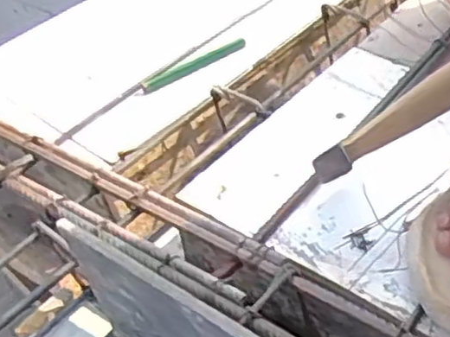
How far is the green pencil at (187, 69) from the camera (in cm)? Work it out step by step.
Edges: (141, 89), (245, 40)
Physical size parallel to the image plane ≈ 13.0 cm
Size in the image = √((245 − 141)² + (89 − 40)²) = 115 px
Focal length ≈ 660 px
Distance = focal length × physical size / size in the image = 660 × 13.0 / 115 = 74.6 cm
